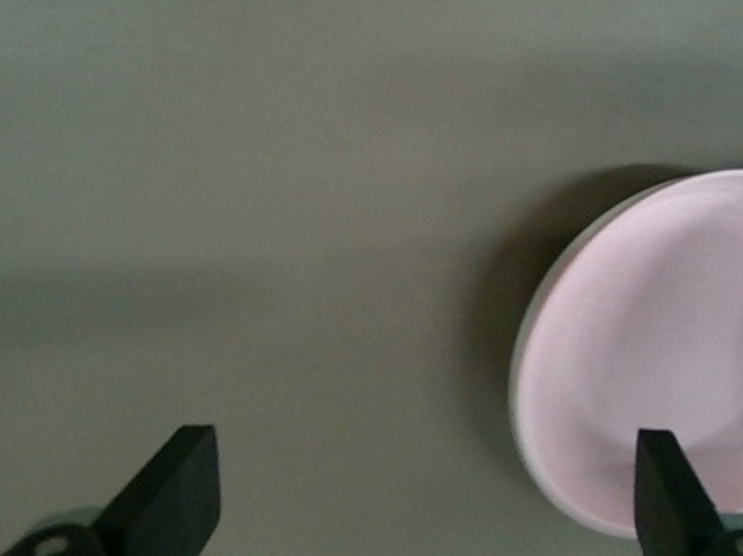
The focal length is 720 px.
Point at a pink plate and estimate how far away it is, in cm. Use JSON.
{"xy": [677, 321], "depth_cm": 36.0}
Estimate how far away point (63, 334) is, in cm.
30.7
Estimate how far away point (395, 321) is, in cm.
34.2
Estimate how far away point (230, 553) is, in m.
0.349
